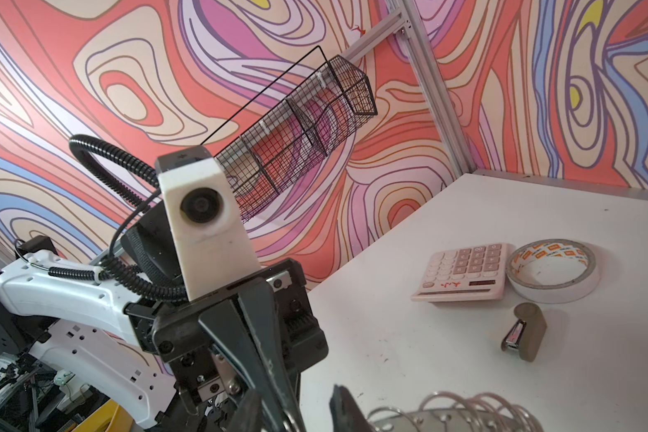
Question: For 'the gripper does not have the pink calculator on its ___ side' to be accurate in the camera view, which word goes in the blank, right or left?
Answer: left

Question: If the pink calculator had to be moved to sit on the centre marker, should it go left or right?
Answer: left

